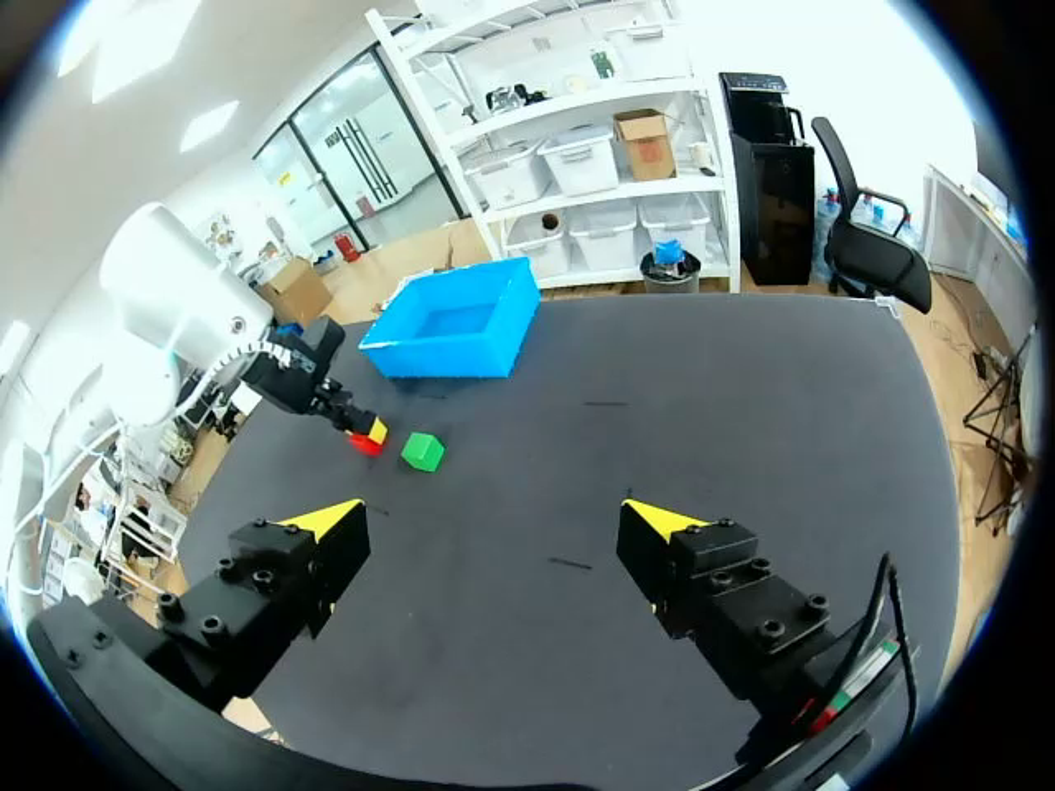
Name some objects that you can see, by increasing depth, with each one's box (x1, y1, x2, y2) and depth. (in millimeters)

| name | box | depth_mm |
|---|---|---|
| green cube | [401, 432, 445, 473] | 351 |
| blue plastic bin | [359, 257, 541, 377] | 529 |
| cardboard box | [615, 109, 676, 181] | 935 |
| white storage bin | [539, 125, 618, 196] | 1083 |
| trash can | [640, 252, 701, 293] | 1206 |
| white storage bin | [465, 142, 551, 209] | 1243 |
| white storage bin | [640, 193, 710, 264] | 1251 |
| white metal shelf | [537, 234, 730, 290] | 1256 |
| white metal shelf | [483, 173, 725, 222] | 1270 |
| white storage bin | [569, 199, 638, 270] | 1353 |
| white storage bin | [506, 214, 570, 280] | 1517 |
| cardboard box | [257, 257, 331, 328] | 2971 |

